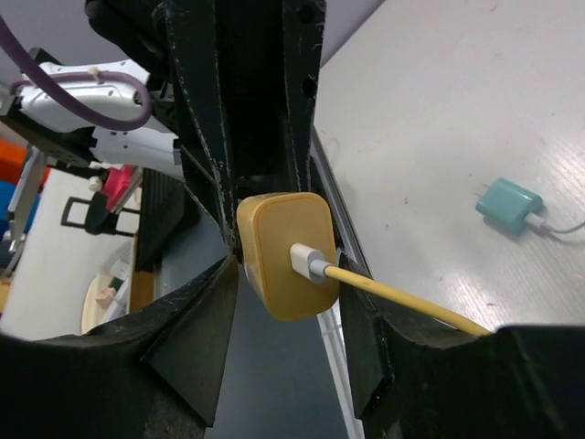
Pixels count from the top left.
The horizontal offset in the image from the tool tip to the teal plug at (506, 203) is 20.7 centimeters to the right.
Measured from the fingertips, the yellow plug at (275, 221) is 3.7 centimeters away.
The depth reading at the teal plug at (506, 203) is 34.9 centimeters.
